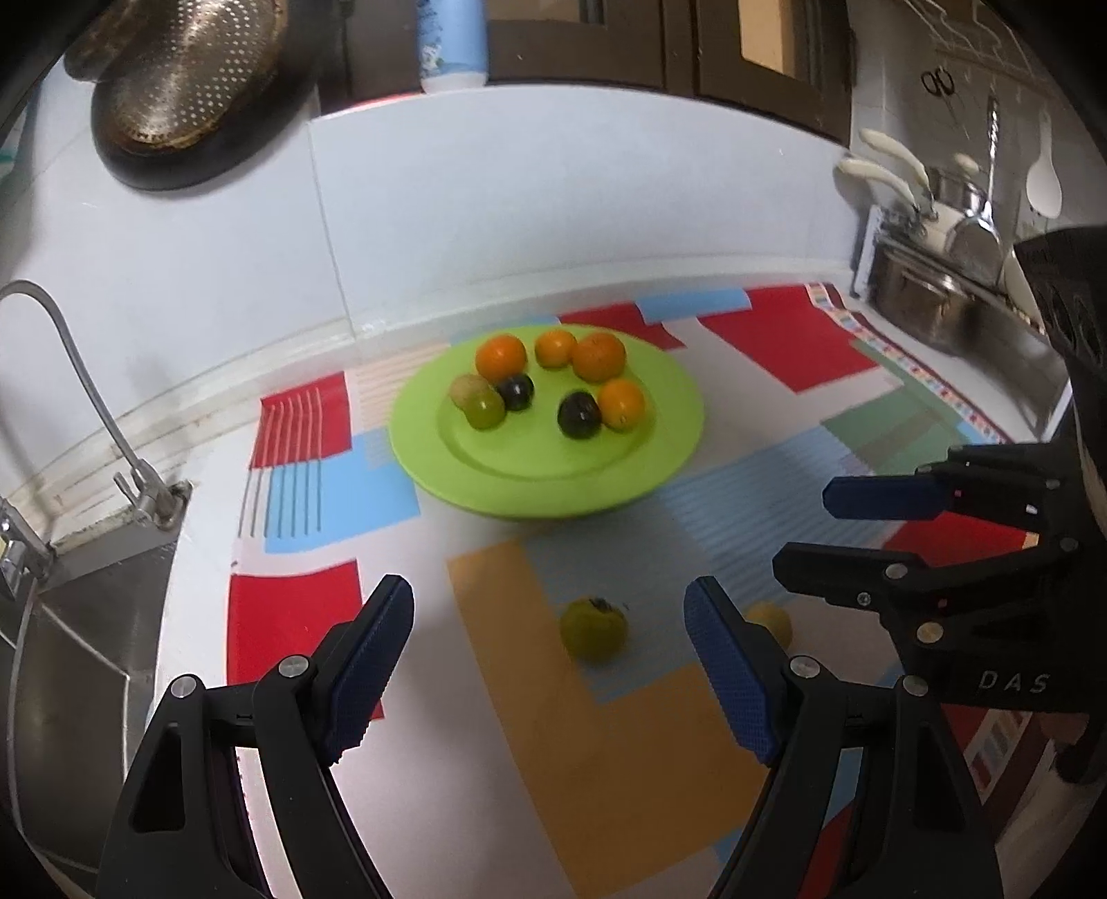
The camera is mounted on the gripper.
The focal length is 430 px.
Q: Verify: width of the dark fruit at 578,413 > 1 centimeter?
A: yes
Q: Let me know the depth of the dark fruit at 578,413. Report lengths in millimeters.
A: 259 millimeters
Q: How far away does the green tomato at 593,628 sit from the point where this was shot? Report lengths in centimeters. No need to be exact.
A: 16 centimeters
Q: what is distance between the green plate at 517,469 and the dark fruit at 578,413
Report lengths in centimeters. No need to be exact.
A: 5 centimeters
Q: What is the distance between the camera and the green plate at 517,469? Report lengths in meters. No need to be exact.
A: 0.26 meters
